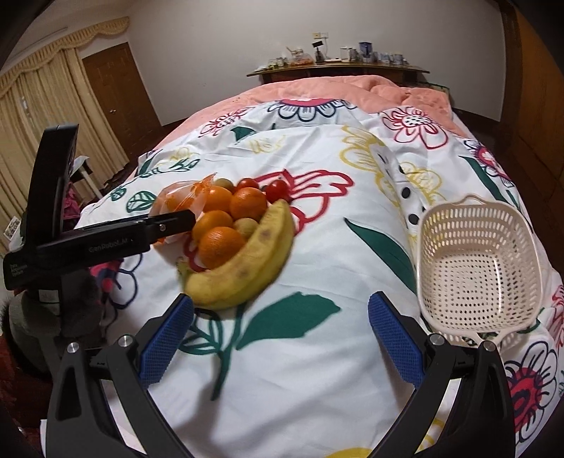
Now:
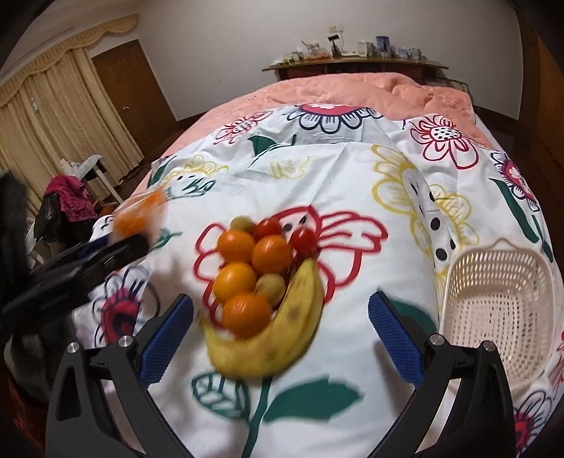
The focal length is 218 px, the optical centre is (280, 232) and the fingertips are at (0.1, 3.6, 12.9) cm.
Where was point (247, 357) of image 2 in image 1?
[220, 278]
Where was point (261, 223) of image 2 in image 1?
[239, 182]
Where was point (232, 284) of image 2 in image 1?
[209, 225]
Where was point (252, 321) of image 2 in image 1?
[226, 246]
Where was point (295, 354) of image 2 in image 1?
[267, 277]
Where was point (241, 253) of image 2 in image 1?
[219, 204]
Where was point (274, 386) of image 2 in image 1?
[247, 313]
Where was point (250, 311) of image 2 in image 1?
[224, 237]
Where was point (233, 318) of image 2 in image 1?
[208, 245]
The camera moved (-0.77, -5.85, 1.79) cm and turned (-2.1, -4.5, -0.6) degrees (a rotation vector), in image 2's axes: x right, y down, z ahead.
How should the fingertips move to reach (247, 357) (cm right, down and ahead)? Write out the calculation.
In image 1: (220, 278)
Lens distortion: too large to triangulate
Estimated depth ≈ 12.9 cm
Right of the camera ≈ -2.2 cm
Down from the camera ≈ 8.4 cm
From the fingertips = (right, down, depth) − fingertips = (-2.2, 8.4, 12.9) − (0.1, 3.6, 12.9) = (-2.3, 4.8, 0.0) cm
Between the fingers? no
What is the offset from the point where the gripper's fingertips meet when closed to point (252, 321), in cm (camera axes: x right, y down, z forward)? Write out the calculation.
In image 1: (226, 246)
Lens distortion: small
Without the rotation = (226, 246) rotated by (2.1, 4.5, 0.6) degrees = (244, 237)
Disparity in y = 237 − 321 = -84 px
Pixels from centre = 237 − 232 = 5 px
Depth = (focal length × move down − pixels from centre × move ahead) ÷ disparity = (218 × (-5.85) − 5 × 1.79) ÷ (-84) = (-1275.3 − 8.95) ÷ (-84) = -1284.25 ÷ (-84) = 15.3 cm
Right of the camera ≈ -2.1 cm
Down from the camera ≈ 6.8 cm
From the fingertips = (right, down, depth) − fingertips = (-2.1, 6.8, 15.3) − (0.1, 3.6, 12.9) = (-2.2, 3.2, 2.4) cm
Between the fingers? no
